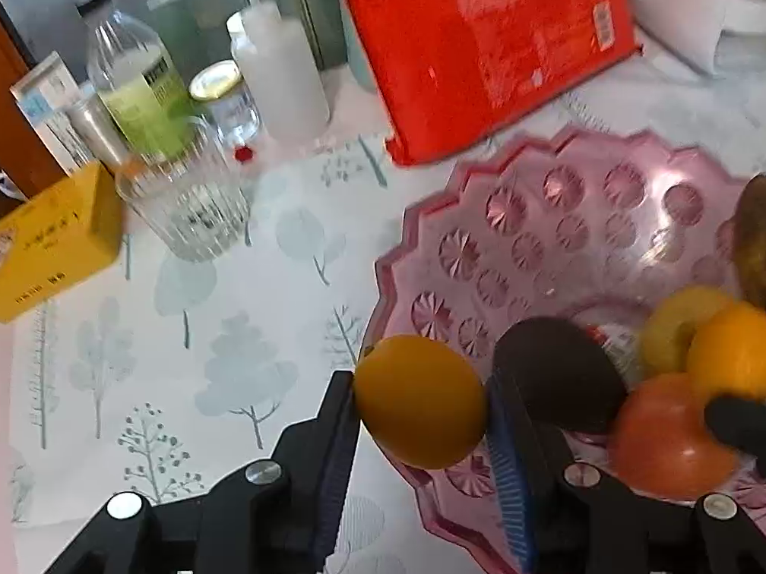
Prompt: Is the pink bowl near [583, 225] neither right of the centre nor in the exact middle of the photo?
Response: No.

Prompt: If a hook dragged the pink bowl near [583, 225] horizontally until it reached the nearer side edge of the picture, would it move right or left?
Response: Right.

